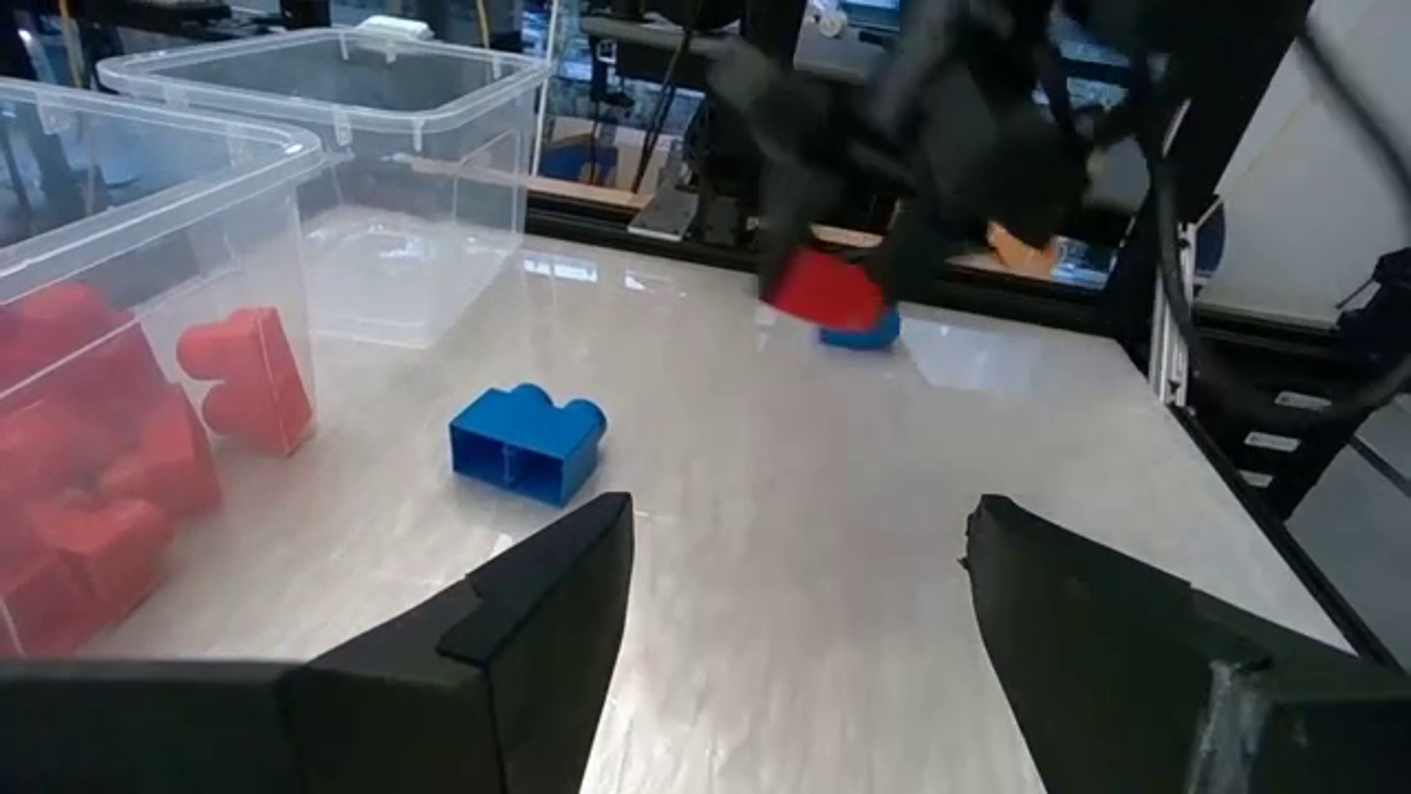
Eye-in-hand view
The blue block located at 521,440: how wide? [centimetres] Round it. Probably around 7cm.
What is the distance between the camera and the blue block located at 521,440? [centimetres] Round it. About 34cm from the camera.
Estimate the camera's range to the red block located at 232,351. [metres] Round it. Looks like 0.30m.
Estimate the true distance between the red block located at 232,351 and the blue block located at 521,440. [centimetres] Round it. Roughly 13cm in a straight line.
